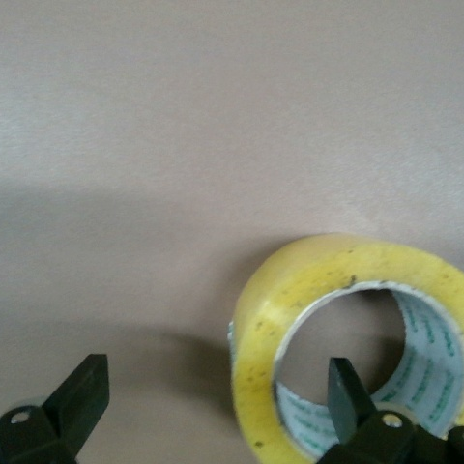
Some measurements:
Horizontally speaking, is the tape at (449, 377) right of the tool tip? yep
